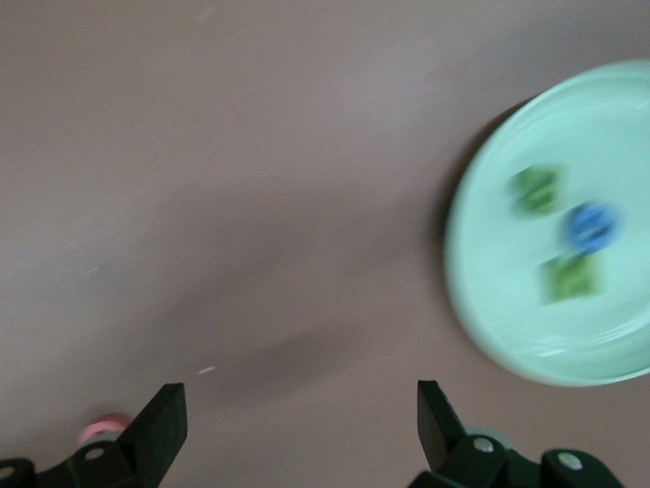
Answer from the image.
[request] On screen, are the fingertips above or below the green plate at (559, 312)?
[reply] below
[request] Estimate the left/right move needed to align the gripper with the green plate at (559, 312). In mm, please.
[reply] right: 172
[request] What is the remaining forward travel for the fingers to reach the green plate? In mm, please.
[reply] 106
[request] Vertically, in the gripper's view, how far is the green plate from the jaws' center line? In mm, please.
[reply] up: 1
